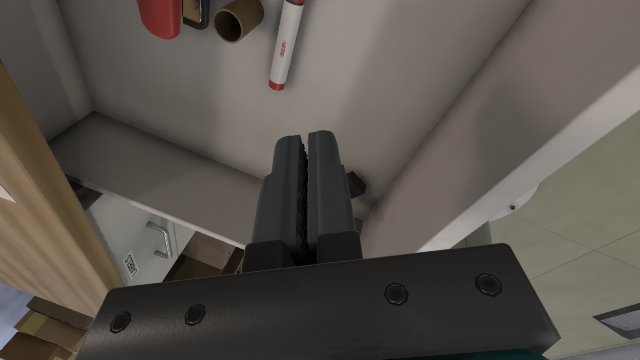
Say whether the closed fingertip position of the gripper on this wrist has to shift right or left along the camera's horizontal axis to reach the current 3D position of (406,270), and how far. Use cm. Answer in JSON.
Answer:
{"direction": "right", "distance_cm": 2.1}

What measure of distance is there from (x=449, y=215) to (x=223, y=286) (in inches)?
7.26

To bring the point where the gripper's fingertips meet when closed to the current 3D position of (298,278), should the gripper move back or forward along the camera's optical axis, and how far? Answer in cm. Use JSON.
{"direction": "back", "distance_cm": 6.5}

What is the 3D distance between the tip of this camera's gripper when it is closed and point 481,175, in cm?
12.5

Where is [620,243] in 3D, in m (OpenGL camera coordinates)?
(1.237, -0.261, -1.220)

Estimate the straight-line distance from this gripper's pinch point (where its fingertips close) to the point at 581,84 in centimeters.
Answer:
13.5

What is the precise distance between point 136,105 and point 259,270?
0.42m

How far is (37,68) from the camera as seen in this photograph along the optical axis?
1.085 feet

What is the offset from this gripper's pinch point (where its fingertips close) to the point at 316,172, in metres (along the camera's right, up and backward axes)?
(0.002, -0.003, 0.031)

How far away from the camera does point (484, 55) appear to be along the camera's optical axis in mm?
253

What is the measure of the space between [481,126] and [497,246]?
18.4 cm

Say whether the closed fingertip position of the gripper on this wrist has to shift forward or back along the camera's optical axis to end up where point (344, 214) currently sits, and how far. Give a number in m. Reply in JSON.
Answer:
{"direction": "back", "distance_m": 0.047}

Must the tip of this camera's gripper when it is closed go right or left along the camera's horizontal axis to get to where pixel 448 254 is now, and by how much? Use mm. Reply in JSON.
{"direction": "right", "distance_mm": 31}

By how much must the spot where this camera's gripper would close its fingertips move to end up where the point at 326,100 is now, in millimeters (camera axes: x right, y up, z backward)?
(10, 81, -192)

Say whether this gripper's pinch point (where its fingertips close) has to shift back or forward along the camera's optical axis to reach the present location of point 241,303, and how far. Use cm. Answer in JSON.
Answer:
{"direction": "back", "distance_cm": 6.7}

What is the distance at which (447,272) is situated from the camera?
2.40 inches

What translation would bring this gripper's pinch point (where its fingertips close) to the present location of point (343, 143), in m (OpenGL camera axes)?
(0.031, 0.038, -0.227)

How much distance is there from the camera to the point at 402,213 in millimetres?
304

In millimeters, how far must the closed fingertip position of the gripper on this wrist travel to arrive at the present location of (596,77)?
136

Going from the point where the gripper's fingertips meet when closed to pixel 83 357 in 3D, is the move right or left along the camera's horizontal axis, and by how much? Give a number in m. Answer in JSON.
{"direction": "left", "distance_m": 0.047}
